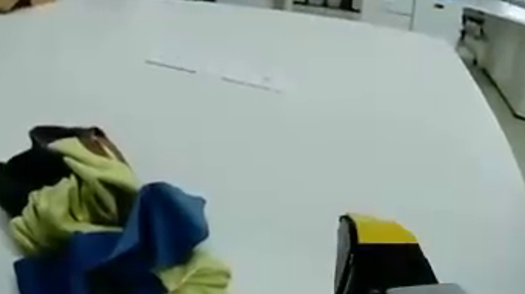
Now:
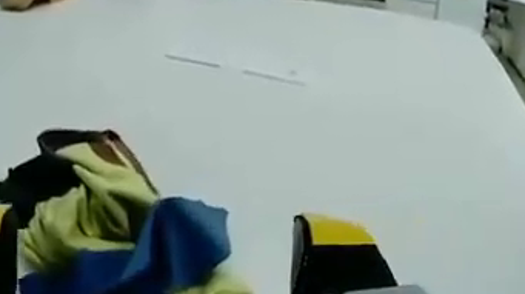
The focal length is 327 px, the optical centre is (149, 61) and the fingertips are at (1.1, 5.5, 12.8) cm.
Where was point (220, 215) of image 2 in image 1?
[199, 203]
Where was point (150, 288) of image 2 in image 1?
[137, 266]
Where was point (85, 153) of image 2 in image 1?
[74, 146]
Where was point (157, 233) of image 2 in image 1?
[145, 216]
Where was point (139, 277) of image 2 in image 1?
[128, 254]
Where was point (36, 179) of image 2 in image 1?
[27, 170]
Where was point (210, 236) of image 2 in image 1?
[190, 219]
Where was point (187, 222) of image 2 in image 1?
[170, 206]
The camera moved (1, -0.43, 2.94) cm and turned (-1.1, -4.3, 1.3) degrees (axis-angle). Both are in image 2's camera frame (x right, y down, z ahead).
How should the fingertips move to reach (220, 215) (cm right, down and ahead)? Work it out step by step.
Same point in image 1: (199, 203)
Lens distortion: too large to triangulate
Estimated depth: about 23.2 cm
Right of the camera: about 5.6 cm
Down from the camera: about 12.2 cm
From the fingertips = (right, down, depth) - fingertips = (5.6, 12.2, 23.2) - (1.1, 5.5, 12.8) = (4.5, 6.7, 10.4) cm
Between the fingers? no
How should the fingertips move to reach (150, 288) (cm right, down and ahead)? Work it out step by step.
Same point in image 1: (137, 266)
Lens distortion: too large to triangulate
Estimated depth: about 17.8 cm
Right of the camera: about 0.1 cm
Down from the camera: about 15.0 cm
From the fingertips = (right, down, depth) - fingertips = (0.1, 15.0, 17.8) - (1.1, 5.5, 12.8) = (-1.0, 9.5, 5.0) cm
Between the fingers? no
